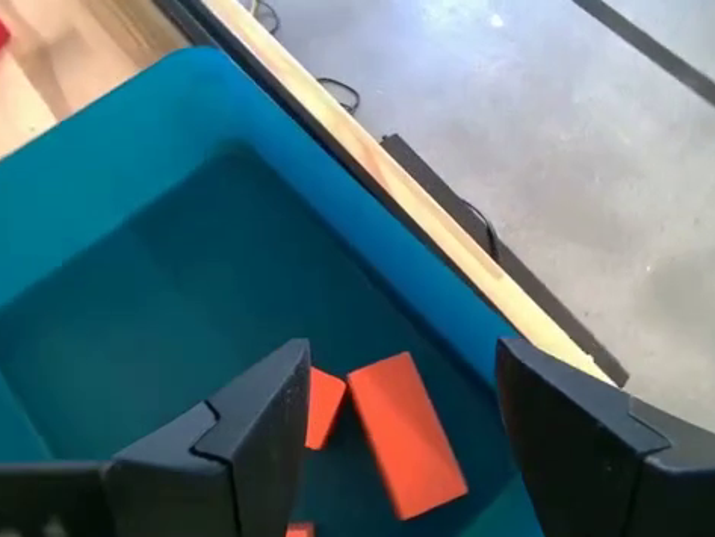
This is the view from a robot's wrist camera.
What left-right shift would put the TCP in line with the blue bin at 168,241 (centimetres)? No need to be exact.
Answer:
Left: 11 cm.
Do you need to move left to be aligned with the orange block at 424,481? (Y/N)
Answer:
N.
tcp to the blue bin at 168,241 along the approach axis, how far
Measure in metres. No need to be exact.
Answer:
About 0.16 m.
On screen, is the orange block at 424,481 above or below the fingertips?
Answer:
Below.
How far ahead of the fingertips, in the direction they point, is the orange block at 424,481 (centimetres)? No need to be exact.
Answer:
About 6 cm.
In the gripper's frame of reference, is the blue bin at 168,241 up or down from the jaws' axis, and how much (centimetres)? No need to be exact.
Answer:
Down: 2 cm.
